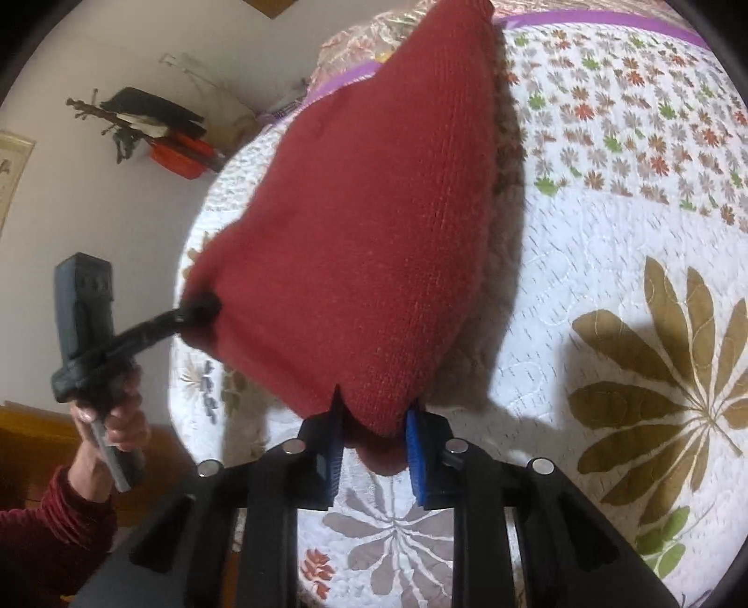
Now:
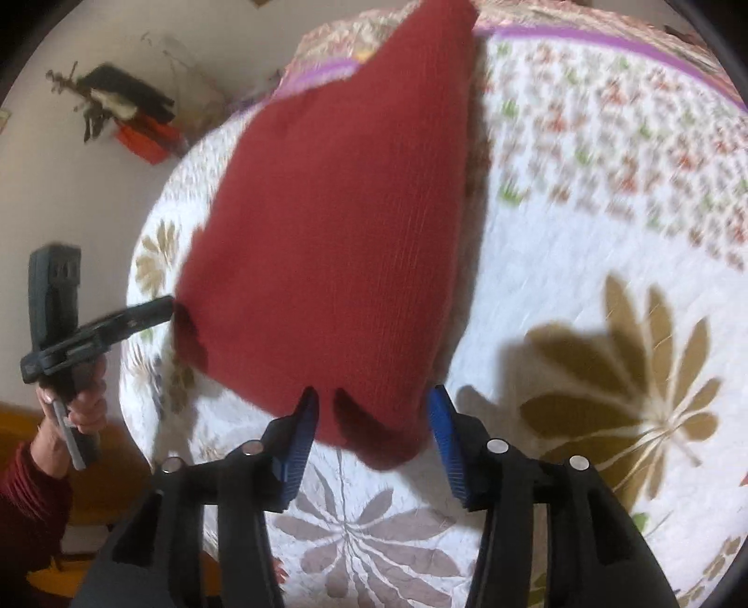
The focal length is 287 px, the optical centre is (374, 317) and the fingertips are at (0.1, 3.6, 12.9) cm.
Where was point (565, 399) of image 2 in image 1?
[611, 388]
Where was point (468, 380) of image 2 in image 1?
[516, 372]
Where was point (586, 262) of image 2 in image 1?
[624, 248]
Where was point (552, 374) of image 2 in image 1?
[598, 364]
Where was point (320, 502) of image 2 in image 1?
[370, 499]
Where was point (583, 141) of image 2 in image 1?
[610, 124]
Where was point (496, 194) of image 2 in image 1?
[533, 185]
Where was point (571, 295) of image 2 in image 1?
[613, 282]
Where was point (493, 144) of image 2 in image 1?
[525, 136]
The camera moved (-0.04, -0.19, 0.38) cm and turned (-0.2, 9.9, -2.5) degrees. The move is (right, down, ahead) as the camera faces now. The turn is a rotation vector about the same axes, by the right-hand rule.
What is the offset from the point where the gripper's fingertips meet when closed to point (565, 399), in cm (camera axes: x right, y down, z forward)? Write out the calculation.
Match in image 1: (611, 388)
Lens distortion: too large to triangulate
Depth by eye ≈ 11.6 cm
Right of the camera ≈ 9.5 cm
Down from the camera ≈ 4.1 cm
From the fingertips = (right, down, depth) − fingertips = (9.5, 4.1, 11.6) − (0.1, 3.6, 12.9) = (9.4, 0.5, -1.3) cm
Between the fingers? no
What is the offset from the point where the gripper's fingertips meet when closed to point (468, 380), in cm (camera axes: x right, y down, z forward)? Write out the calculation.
Match in image 1: (516, 372)
Lens distortion: too large to triangulate
Depth by eye ≈ 14.4 cm
Right of the camera ≈ 5.0 cm
Down from the camera ≈ 3.3 cm
From the fingertips = (right, down, depth) − fingertips = (5.0, 3.3, 14.4) − (0.1, 3.6, 12.9) = (4.9, -0.3, 1.5) cm
Between the fingers? no
